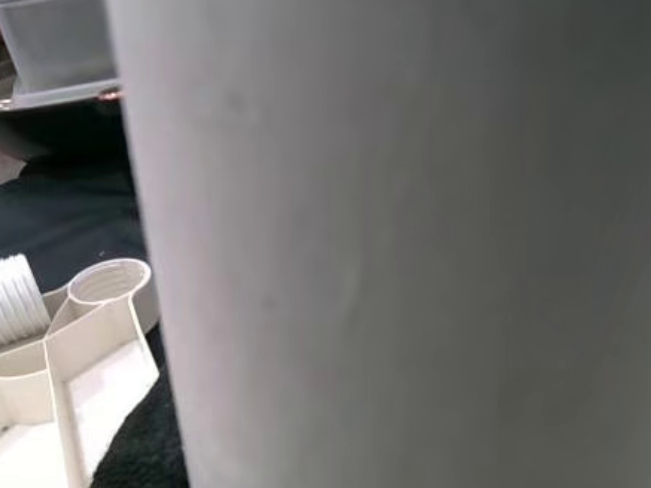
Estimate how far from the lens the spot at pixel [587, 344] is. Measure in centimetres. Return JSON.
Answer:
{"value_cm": 5.2}
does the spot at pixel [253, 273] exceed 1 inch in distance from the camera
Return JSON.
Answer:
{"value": true}
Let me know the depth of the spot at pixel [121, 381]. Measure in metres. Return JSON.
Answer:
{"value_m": 0.289}
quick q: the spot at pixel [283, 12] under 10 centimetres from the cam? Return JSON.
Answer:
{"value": true}
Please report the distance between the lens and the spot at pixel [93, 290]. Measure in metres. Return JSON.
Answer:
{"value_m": 0.330}
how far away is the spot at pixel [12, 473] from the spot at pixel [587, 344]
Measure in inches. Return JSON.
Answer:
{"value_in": 10.7}
